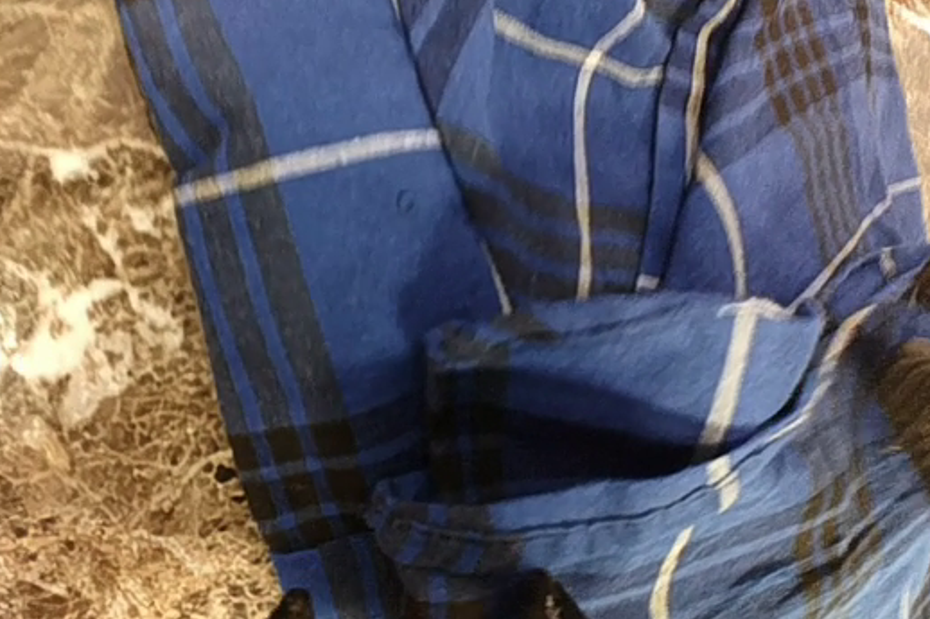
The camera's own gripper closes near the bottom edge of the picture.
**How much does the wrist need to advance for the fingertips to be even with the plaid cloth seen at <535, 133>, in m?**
Looking down the gripper's axis, the fingertips are behind the plaid cloth seen at <535, 133> by 0.068m.

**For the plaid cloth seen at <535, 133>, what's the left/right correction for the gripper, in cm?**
The lateral move that lines the hand up with the plaid cloth seen at <535, 133> is 2.4cm to the right.

